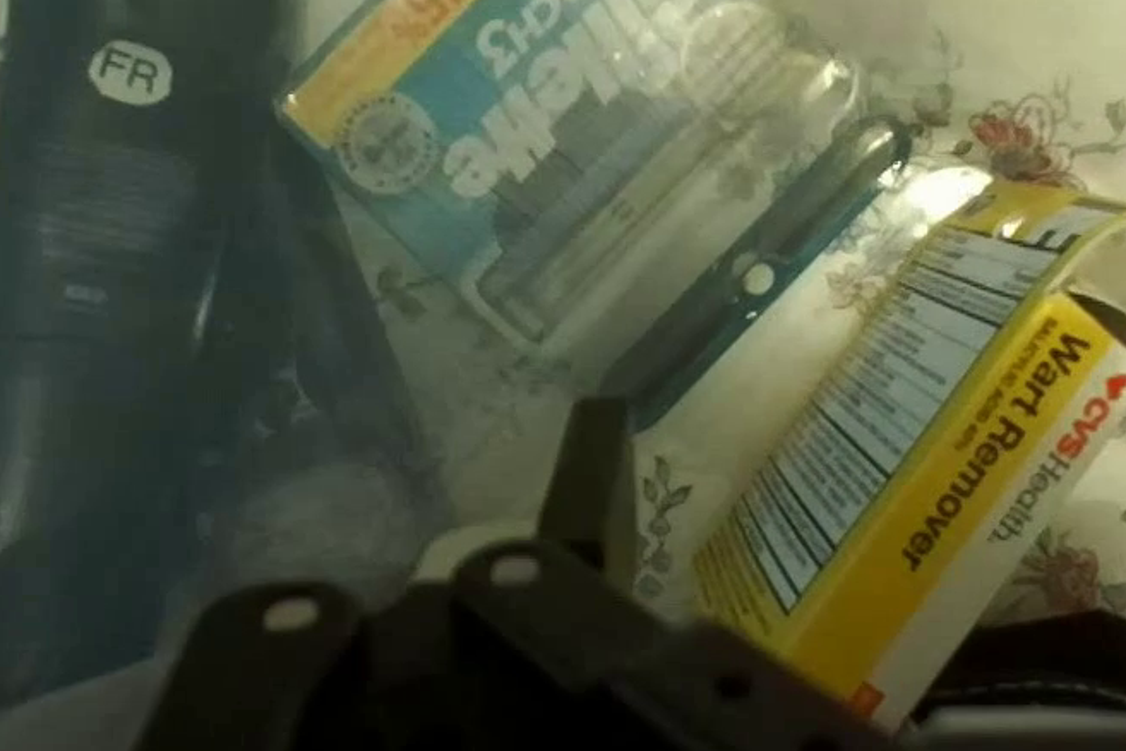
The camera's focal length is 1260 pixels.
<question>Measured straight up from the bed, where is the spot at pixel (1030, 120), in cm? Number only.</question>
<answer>0.0</answer>
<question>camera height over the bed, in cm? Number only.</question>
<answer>29.1</answer>
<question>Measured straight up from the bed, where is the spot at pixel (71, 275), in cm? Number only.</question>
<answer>4.3</answer>
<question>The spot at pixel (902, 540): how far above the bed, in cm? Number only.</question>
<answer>7.3</answer>
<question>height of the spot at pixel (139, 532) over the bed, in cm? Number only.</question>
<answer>3.3</answer>
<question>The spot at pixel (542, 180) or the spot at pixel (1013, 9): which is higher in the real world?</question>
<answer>spot at pixel (542, 180)</answer>
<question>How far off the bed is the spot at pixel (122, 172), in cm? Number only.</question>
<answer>4.0</answer>
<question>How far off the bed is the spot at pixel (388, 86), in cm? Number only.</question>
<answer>3.6</answer>
